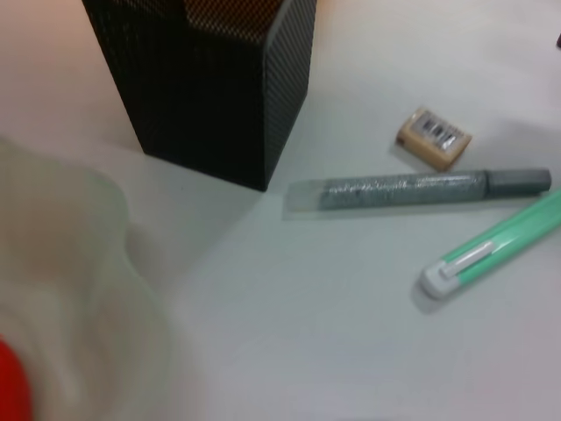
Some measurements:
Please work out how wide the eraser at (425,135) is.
0.032 m
